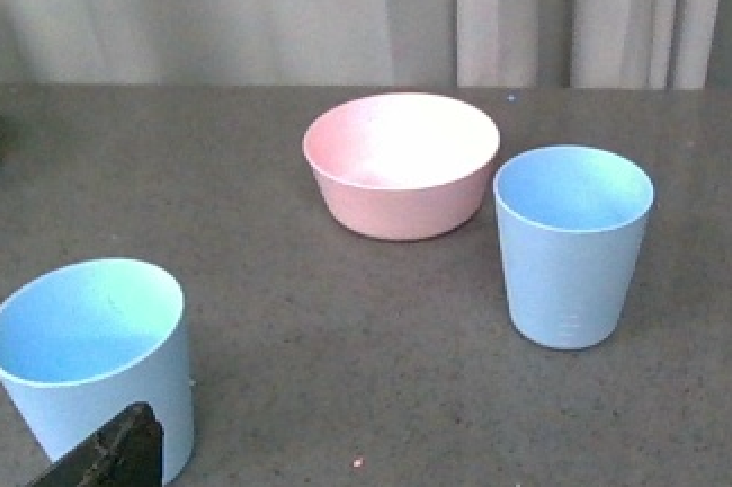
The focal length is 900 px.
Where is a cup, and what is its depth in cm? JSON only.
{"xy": [573, 206], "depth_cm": 47.5}
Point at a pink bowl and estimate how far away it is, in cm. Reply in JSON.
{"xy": [402, 161], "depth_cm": 60.5}
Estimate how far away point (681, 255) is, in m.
0.528
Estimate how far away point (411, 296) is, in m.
0.496
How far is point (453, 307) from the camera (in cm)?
48.8
